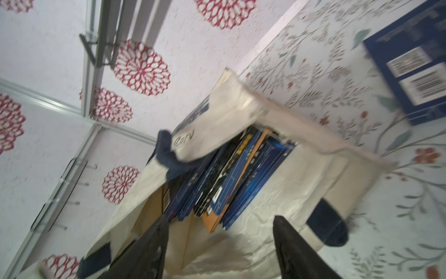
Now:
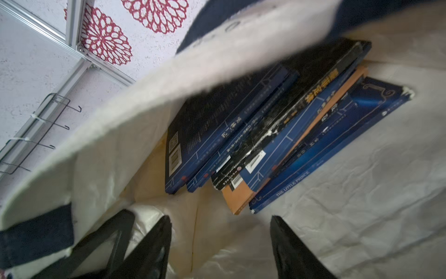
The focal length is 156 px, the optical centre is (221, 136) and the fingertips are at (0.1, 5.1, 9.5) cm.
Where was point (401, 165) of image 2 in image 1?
[291, 188]
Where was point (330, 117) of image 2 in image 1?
[259, 158]
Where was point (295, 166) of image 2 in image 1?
[246, 192]
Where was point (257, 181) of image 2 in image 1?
[218, 208]
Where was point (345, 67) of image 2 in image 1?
[255, 131]
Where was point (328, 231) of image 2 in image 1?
[261, 235]
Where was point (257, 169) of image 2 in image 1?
[218, 199]
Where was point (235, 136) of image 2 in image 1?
[201, 179]
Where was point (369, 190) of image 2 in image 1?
[278, 205]
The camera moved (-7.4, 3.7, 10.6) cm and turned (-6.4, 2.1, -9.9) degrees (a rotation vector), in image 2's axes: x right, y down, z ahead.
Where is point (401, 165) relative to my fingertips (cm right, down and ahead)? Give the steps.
Same point in image 1: (291, 188)
Lens distortion: small
Without the rotation = (291, 188) rotated by (6.4, -2.1, 9.9) degrees = (274, 179)
Shift in x = 274 - 401 = -127 px
Pixels from centre = 274 - 221 = 53 px
Depth = (focal length * move right - pixels from centre * move ahead) / shift = (156 * (-7.4) - 53 * 10.6) / (-127) = (-1154.4 - 561.8) / (-127) = -1716.2 / (-127) = 13.5 cm
Right of the camera ≈ 15.7 cm
Down from the camera ≈ 2.3 cm
Offset = (right, down, depth) - fingertips = (15.7, 2.3, 13.5) - (0.1, 5.1, 9.5) = (15.6, -2.8, 4.0) cm
If I closed now, would that point be between the fingertips? no
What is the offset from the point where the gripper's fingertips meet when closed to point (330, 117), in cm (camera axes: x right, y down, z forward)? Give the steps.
Same point in image 1: (259, 158)
Lens distortion: small
Without the rotation = (259, 158) rotated by (6.4, -2.1, 9.9) degrees = (250, 146)
Shift in x = 250 - 330 = -80 px
Pixels from centre = 250 - 221 = 29 px
Depth = (focal length * move right - pixels from centre * move ahead) / shift = (156 * (-7.4) - 29 * 10.6) / (-80) = (-1154.4 - 307.4) / (-80) = -1461.8 / (-80) = 18.3 cm
Right of the camera = (x - centre x) * depth / focal length = (330 - 221) * 18.3 / 156 = 12.8 cm
Down from the camera = (y - centre y) * depth / focal length = (117 - 136) * 18.3 / 156 = -2.2 cm
Offset = (right, down, depth) - fingertips = (12.8, -2.2, 18.3) - (0.1, 5.1, 9.5) = (12.7, -7.3, 8.8) cm
If I closed now, would that point be between the fingertips? no
